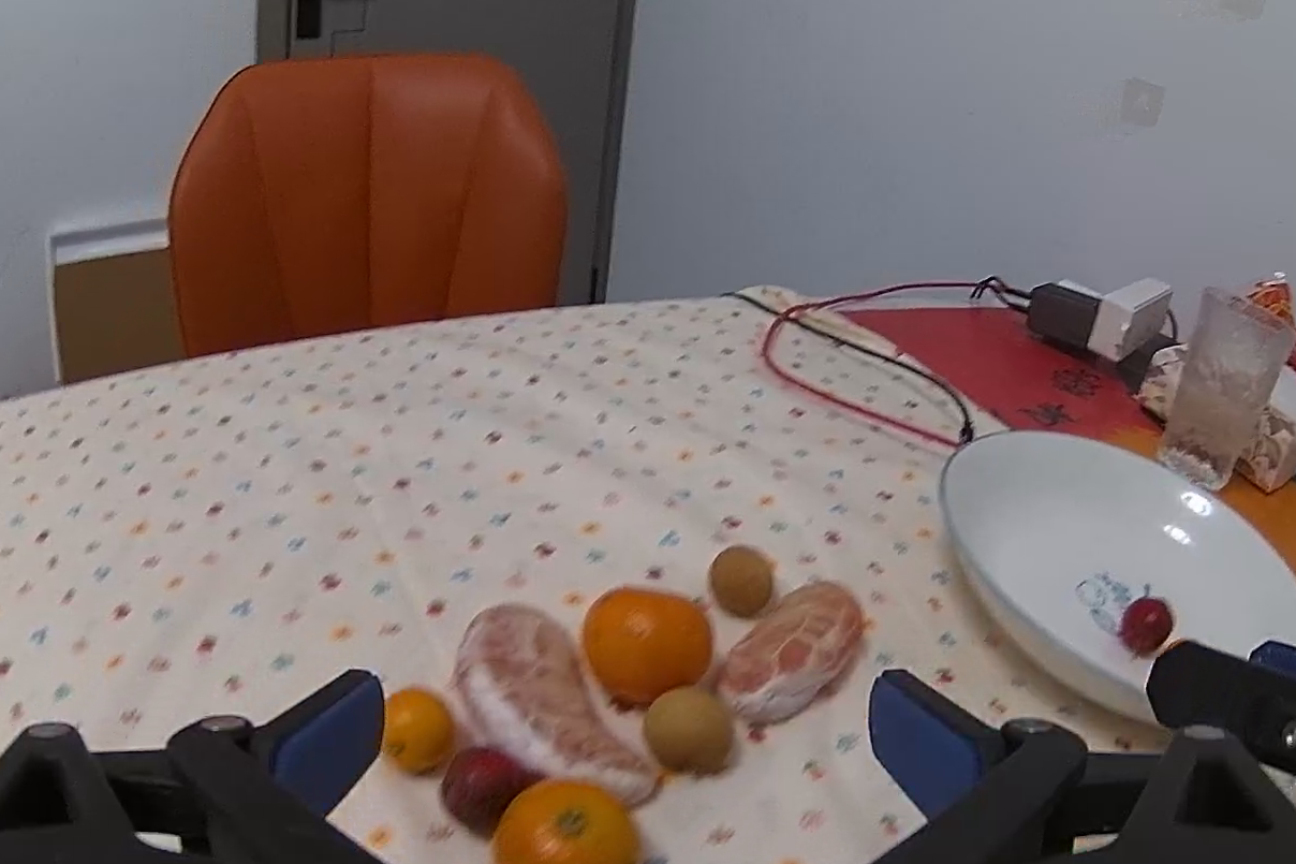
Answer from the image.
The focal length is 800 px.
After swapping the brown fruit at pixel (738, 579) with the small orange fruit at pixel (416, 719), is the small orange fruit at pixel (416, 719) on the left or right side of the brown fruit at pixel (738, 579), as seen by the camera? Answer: right
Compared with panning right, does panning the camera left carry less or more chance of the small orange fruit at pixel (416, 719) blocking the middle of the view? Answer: more
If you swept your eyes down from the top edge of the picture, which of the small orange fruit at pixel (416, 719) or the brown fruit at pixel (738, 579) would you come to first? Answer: the brown fruit
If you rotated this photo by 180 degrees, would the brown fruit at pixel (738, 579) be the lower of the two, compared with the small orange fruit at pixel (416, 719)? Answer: yes
